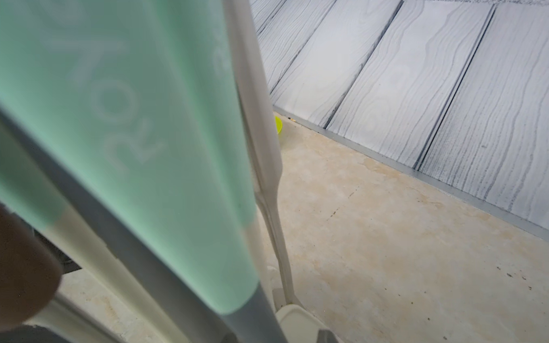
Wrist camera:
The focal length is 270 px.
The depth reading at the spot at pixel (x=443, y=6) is thirty-eight centimetres.
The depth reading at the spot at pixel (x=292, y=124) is sixty-five centimetres.
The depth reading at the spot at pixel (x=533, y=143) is thirty-four centimetres.
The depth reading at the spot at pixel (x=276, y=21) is sixty-two centimetres.
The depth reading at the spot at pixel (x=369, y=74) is forty-nine centimetres.
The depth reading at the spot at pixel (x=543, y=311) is twenty-nine centimetres.
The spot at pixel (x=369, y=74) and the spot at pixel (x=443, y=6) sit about fourteen centimetres from each other.
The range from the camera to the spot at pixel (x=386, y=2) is forty-four centimetres.
